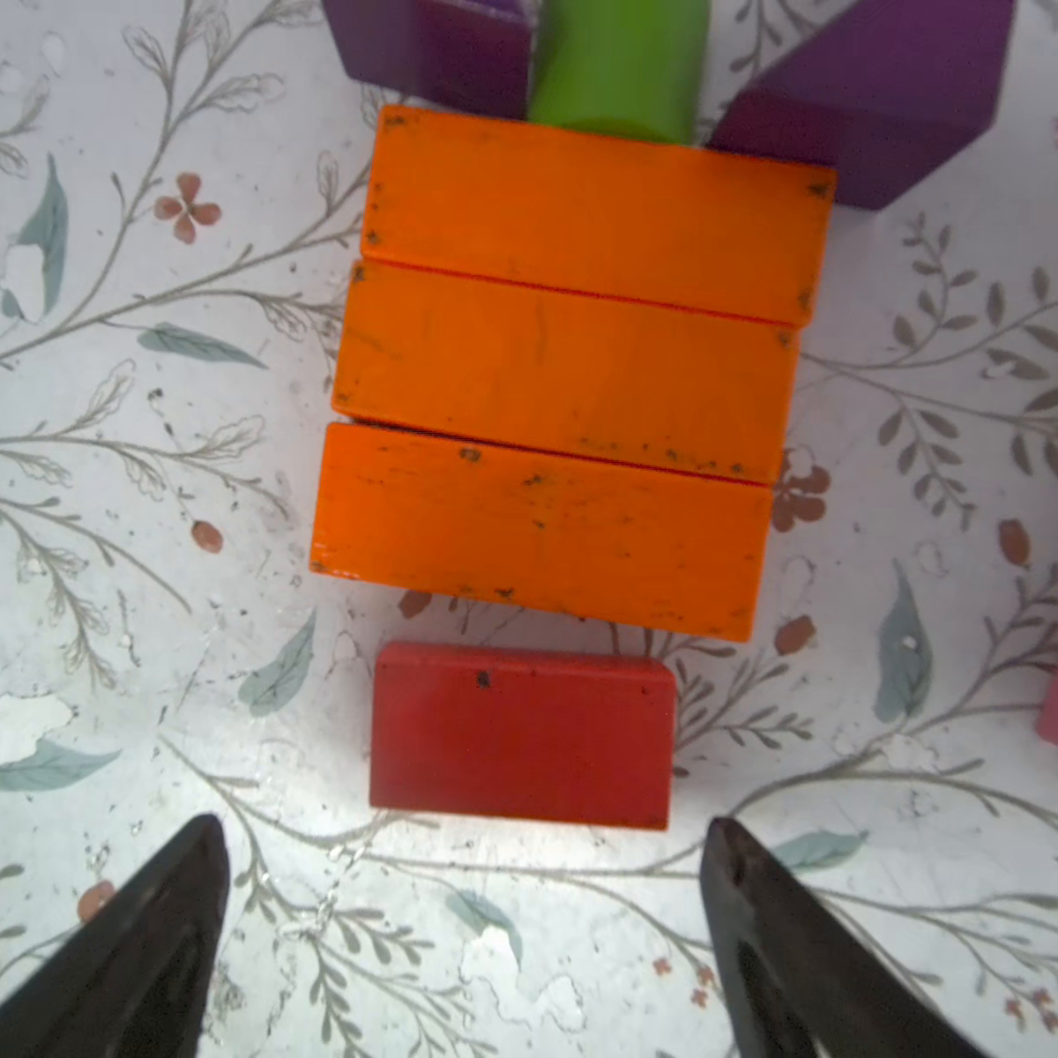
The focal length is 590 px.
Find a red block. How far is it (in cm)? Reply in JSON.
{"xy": [504, 733], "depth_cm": 11.9}
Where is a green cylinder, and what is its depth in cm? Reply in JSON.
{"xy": [616, 82], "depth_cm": 11.2}
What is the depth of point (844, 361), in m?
0.128
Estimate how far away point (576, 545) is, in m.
0.118
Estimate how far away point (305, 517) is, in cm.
13.4
